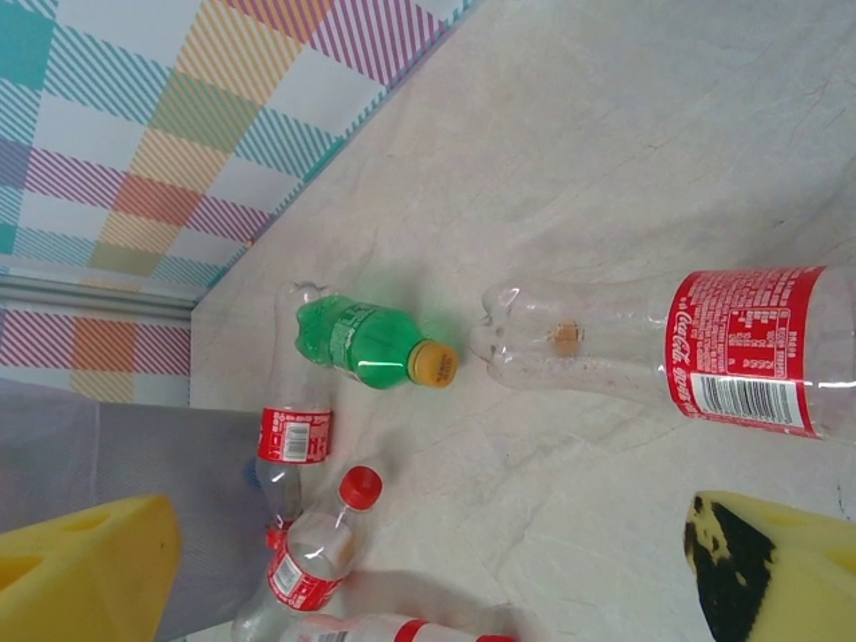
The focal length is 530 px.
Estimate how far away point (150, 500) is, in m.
0.087
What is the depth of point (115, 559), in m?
0.076
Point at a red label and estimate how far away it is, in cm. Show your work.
Position in the image: (736, 331)
Edges: (739, 424), (745, 270)
Span in pixels = √((745 − 739)² + (424 − 270)²) = 154 px
Actual span ≈ 5.7 cm
Distance = focal length × actual span ÷ span in pixels = 530 × 5.7 ÷ 154 = 19.6 cm
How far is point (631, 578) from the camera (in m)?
0.262
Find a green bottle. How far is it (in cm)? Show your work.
Position in the image: (372, 341)
Edges: (366, 382), (385, 307)
Span in pixels = √((385 − 366)² + (382 − 307)²) = 77 px
Actual span ≈ 5.6 cm
Distance = focal length × actual span ÷ span in pixels = 530 × 5.6 ÷ 77 = 38.5 cm
